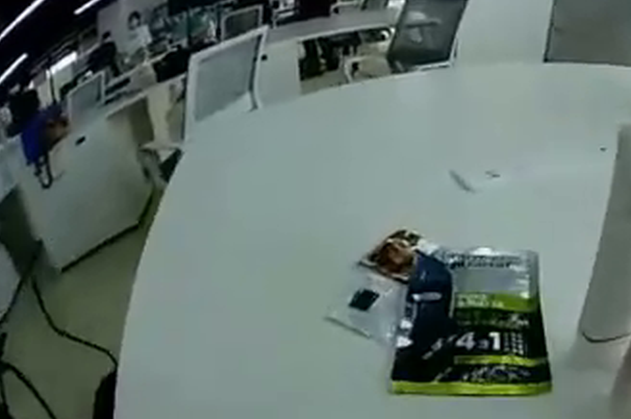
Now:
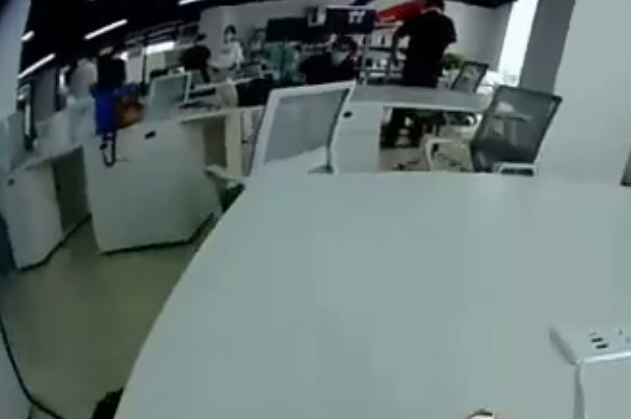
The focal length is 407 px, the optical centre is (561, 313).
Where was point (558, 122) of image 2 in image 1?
[468, 18]
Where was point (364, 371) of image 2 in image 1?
[310, 227]
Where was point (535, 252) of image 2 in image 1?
[441, 123]
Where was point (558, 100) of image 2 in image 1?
out of view
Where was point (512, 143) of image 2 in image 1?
[428, 47]
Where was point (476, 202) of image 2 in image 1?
[393, 98]
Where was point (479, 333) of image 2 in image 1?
[396, 184]
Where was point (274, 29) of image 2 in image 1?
[175, 2]
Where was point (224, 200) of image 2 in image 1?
[163, 170]
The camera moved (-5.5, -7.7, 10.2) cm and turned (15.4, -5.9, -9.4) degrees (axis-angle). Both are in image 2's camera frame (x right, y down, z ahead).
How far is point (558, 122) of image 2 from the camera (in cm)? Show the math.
In image 1: (468, 18)
Lens distortion: too large to triangulate
Depth by eye ≈ 248.4 cm
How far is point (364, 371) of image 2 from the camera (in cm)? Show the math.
In image 1: (310, 227)
Lens distortion: too large to triangulate
Depth by eye ≈ 31.4 cm
